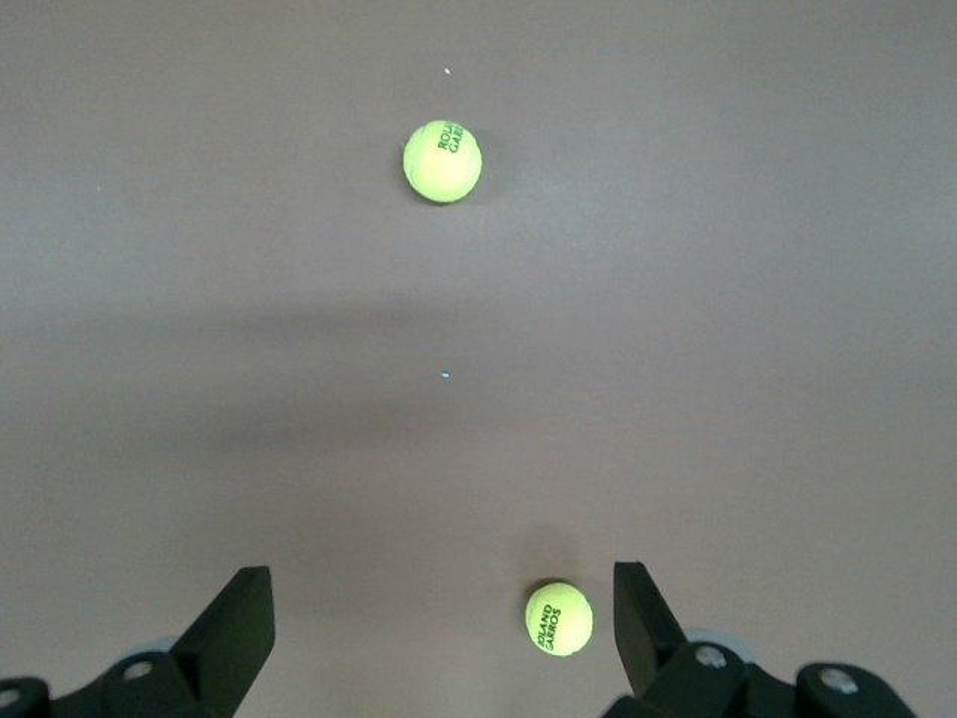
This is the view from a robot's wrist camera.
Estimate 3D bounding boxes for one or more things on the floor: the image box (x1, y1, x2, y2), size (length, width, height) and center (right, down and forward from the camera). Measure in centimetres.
- yellow tennis ball: [526, 582, 594, 657]; [6.4, 6.2, 6.0]; [8.1, 25.9, 59.4] cm

